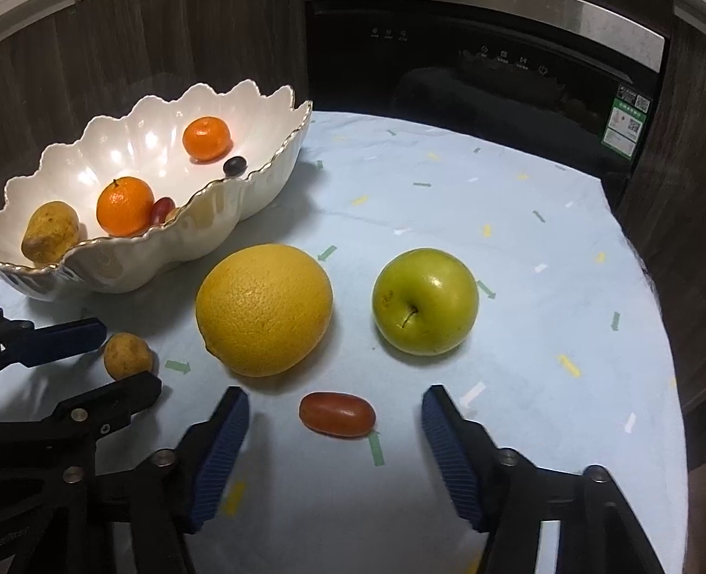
- Which is closer: the red oblong fruit located at 338,414, pixel 348,125? Use a full sentence.
- Between the red oblong fruit located at 338,414 and pixel 348,125, the lens is nearest to the red oblong fruit located at 338,414.
- Looking at this photo, would you say the pale blue cloth located at 519,212 is nearer to the camera than pixel 546,79?
- Yes
- What's the depth of pixel 319,114 in this frame? Use a full sentence.
- Seen from the camera, pixel 319,114 lies at a depth of 378 millimetres.
